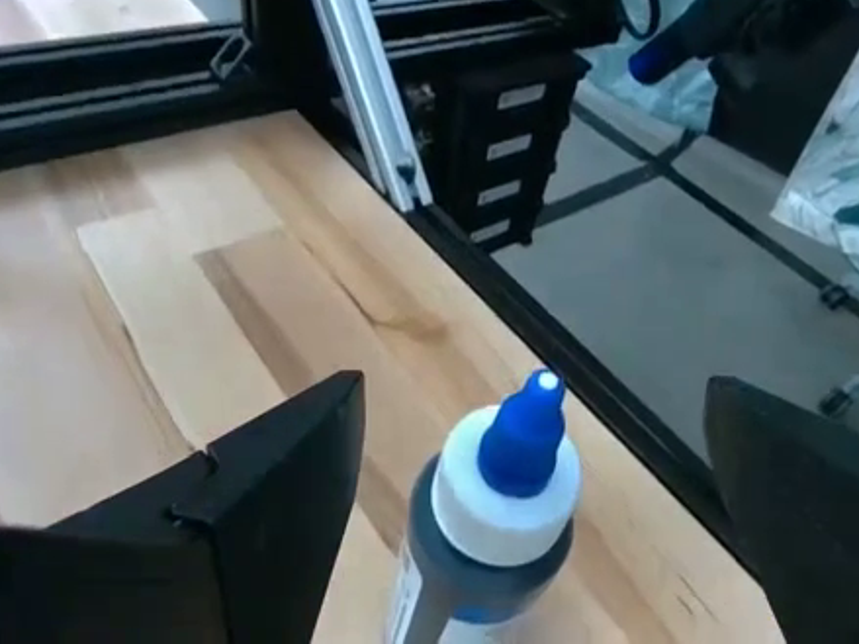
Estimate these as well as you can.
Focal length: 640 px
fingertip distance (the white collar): 2.3 centimeters
